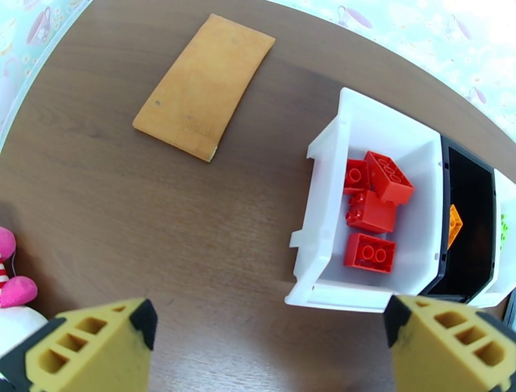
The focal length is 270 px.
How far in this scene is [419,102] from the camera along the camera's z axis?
1.115 ft

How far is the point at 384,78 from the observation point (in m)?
0.33

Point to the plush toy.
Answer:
[14, 293]

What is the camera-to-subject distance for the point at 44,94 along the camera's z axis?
227 millimetres

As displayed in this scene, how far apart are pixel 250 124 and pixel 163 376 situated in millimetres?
268

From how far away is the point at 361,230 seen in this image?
26.4 cm

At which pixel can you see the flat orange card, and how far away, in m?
[203,86], 0.252 m

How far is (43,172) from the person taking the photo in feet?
0.69

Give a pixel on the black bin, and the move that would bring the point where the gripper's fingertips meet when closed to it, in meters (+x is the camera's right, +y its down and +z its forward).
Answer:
[468,187], offset (0.272, -0.048, 0.193)

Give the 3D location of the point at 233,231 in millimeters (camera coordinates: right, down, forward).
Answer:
(-28, 39, 242)

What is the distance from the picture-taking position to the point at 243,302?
8.97 inches

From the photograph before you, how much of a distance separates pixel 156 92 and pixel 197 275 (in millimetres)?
180

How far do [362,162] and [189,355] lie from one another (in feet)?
0.83

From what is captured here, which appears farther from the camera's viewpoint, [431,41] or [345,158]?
[431,41]

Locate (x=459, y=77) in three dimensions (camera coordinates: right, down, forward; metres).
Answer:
(0.373, -0.210, 0.373)

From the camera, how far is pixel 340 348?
0.767 ft

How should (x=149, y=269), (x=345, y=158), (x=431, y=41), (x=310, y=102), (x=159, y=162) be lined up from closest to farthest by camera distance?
(x=345, y=158)
(x=149, y=269)
(x=159, y=162)
(x=310, y=102)
(x=431, y=41)

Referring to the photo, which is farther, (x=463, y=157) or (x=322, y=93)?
(x=322, y=93)

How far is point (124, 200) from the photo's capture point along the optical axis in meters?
0.23
